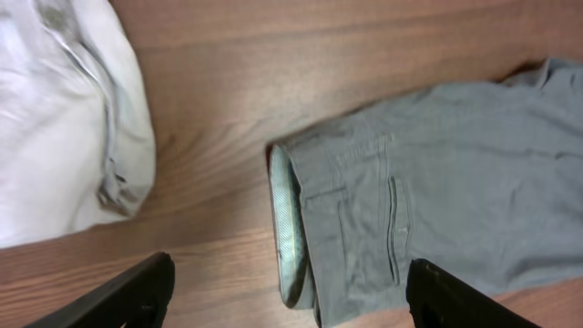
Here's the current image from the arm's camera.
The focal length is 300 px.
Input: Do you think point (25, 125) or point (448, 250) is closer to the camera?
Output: point (25, 125)
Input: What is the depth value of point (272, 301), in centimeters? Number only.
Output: 35.3
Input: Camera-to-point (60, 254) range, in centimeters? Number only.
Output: 30.4
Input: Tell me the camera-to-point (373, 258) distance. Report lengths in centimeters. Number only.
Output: 33.5
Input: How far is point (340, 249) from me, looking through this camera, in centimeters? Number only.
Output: 32.4
